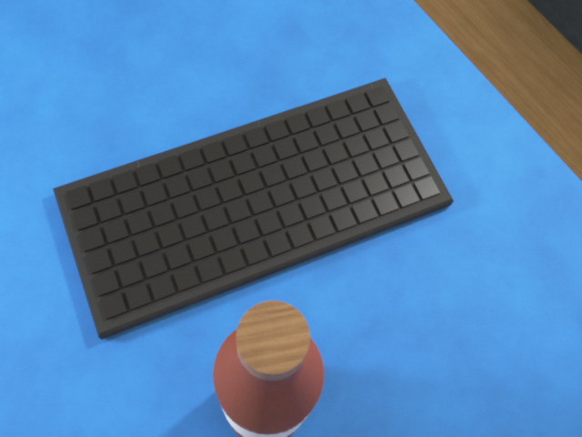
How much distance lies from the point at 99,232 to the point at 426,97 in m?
0.310

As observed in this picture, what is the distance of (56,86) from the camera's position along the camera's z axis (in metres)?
0.564

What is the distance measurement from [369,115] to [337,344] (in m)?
0.198

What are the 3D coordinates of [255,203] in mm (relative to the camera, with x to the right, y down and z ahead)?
(-29, -12, 512)

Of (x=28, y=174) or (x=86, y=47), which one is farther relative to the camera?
(x=86, y=47)

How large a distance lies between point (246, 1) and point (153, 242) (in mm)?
263

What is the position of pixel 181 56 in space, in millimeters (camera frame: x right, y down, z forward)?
(-100, -148, 582)

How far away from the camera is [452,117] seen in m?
0.572

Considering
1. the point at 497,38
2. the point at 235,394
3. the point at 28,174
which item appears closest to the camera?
the point at 235,394

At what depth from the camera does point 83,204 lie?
0.504 meters

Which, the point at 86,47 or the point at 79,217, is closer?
the point at 79,217

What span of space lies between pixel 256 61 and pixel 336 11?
0.097 m

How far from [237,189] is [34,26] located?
25.7cm

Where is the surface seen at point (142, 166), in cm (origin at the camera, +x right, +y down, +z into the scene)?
(-12.2, -4.3, 52.3)

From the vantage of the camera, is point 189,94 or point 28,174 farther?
point 189,94

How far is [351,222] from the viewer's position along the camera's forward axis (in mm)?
510

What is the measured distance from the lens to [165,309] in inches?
18.88

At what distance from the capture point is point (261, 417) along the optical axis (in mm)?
319

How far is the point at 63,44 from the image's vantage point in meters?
0.581

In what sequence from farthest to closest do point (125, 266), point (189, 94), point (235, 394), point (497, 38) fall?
1. point (497, 38)
2. point (189, 94)
3. point (125, 266)
4. point (235, 394)

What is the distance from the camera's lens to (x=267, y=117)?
1.792 ft

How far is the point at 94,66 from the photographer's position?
574 millimetres

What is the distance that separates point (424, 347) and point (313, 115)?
213 mm
